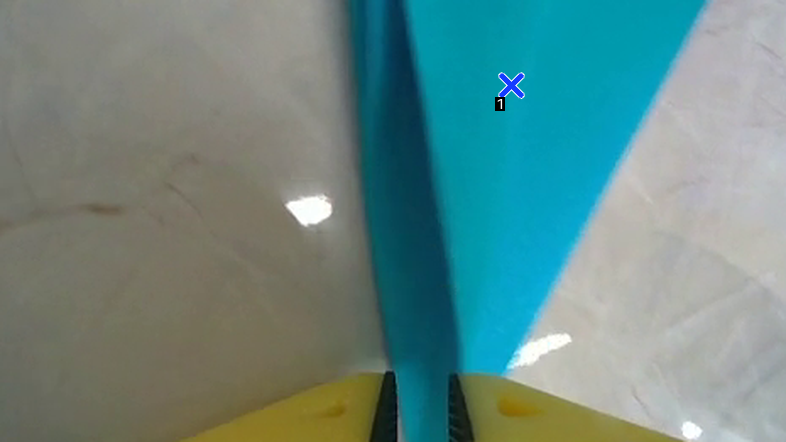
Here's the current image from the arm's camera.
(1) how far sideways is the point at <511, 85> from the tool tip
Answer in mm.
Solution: 13 right
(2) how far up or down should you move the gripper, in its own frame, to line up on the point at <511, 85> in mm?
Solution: 38 up
